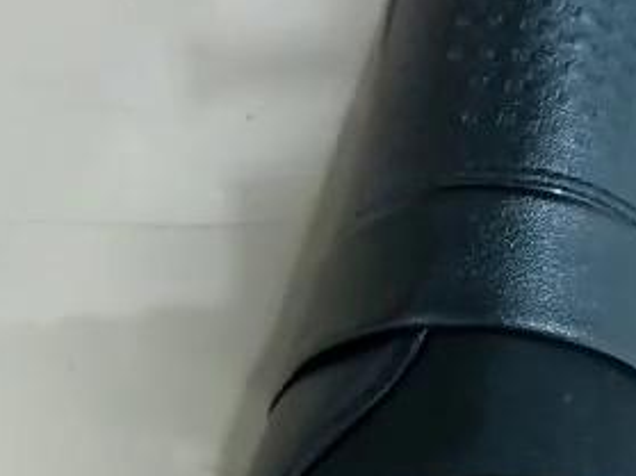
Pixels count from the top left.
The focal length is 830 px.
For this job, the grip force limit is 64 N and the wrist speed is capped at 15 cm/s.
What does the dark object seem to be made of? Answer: It seems to be made of black leather or a leather-like plastic.
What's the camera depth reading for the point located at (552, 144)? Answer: about 12.3 centimeters
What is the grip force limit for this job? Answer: The grip force limit is 64 N.
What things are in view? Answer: A dark, glossy textured object and a pale surface
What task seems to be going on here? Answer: The camera is very close to a dark object, perhaps to handle or inspect it, but the exact task isn't clear.
